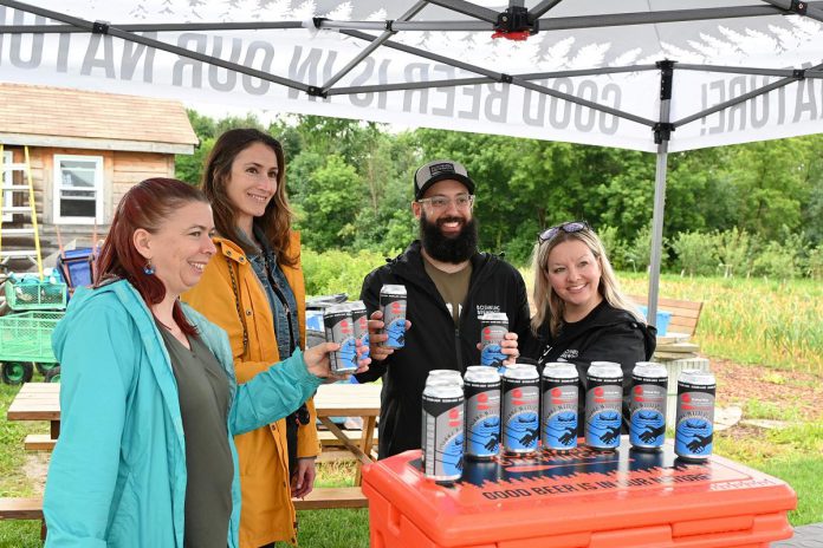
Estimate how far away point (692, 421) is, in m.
1.89
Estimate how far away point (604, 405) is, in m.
1.88
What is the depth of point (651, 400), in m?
1.92
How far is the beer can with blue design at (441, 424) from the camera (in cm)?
165.1
